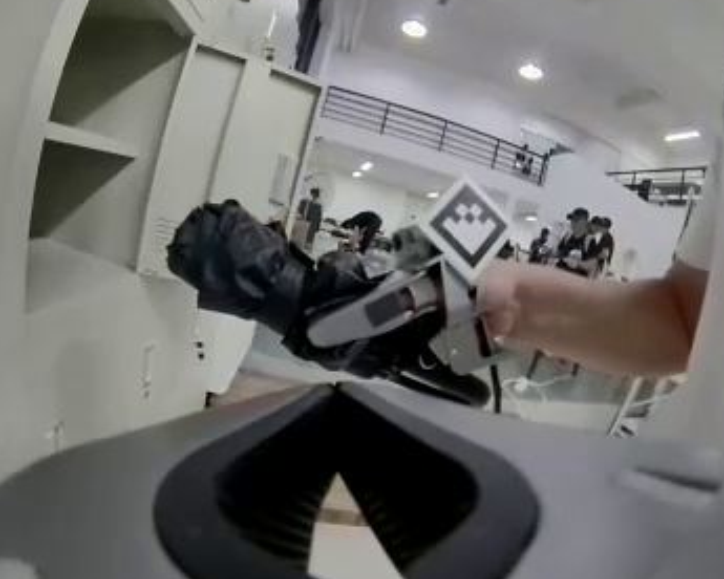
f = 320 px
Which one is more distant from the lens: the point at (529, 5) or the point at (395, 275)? point at (529, 5)
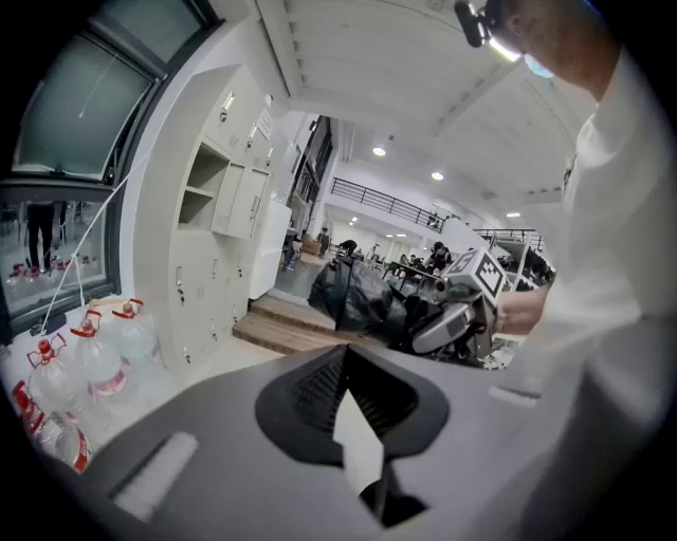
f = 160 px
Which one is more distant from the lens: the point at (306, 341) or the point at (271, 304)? point at (271, 304)
